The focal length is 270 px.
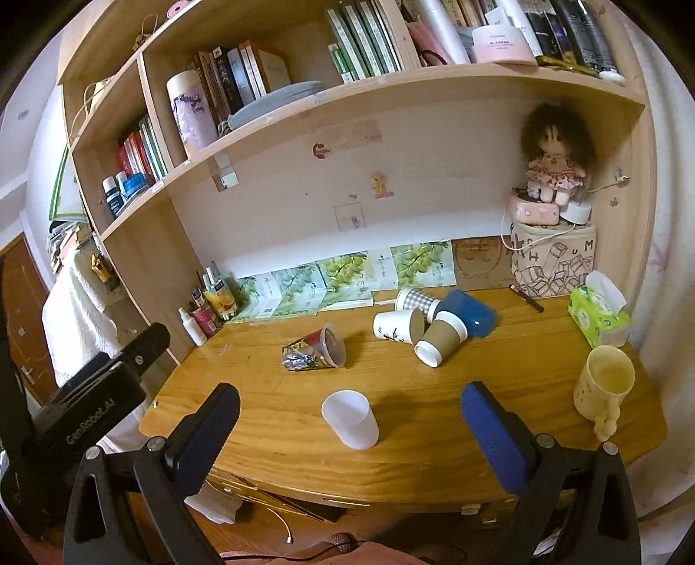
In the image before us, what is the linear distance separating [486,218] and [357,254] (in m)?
0.341

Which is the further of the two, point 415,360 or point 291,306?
point 291,306

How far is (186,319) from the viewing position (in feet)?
2.280

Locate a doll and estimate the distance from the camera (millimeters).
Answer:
(554, 164), 361 millimeters

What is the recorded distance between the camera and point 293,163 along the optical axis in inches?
22.41

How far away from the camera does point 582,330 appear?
372 mm

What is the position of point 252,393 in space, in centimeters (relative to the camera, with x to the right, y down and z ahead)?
(-20.9, 18.2, 51.8)

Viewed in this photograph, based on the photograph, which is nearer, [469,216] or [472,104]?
[472,104]

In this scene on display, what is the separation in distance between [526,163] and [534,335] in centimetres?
38.4

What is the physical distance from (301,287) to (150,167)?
1.841 feet

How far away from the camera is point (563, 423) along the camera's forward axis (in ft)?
0.900

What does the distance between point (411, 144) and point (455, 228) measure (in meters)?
0.224

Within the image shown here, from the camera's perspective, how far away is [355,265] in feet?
2.329

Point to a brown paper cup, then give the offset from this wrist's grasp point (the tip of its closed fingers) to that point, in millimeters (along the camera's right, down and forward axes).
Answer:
(441,341), offset (148, 21, 299)

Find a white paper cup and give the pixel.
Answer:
(398,326)

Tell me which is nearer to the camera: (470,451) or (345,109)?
(470,451)

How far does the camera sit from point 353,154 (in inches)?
21.08

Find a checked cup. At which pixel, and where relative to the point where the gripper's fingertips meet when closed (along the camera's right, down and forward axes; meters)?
(413,299), offset (0.123, -0.052, 0.402)

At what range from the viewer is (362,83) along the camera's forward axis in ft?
0.732

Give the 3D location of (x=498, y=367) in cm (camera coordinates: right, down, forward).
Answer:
(25.1, 10.3, 40.2)

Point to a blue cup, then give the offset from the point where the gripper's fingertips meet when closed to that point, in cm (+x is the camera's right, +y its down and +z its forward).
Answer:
[469,313], offset (21.4, -2.5, 32.9)

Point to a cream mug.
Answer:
(603, 384)

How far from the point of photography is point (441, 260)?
2.128 feet
